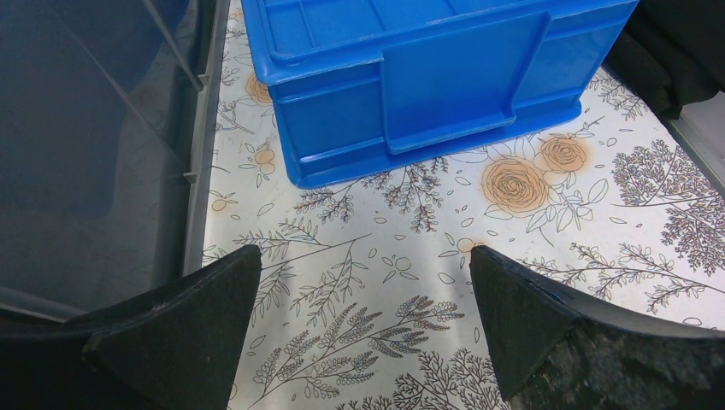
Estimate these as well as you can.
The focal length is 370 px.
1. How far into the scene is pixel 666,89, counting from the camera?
That's 23.5 cm.
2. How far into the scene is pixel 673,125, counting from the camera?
That's 25.0 cm.
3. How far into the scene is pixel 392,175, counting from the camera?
That's 22.9 cm.
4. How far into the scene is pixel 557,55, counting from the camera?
That's 19.4 cm.
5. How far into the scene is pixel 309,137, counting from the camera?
That's 19.7 cm.
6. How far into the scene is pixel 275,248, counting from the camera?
That's 21.0 cm.
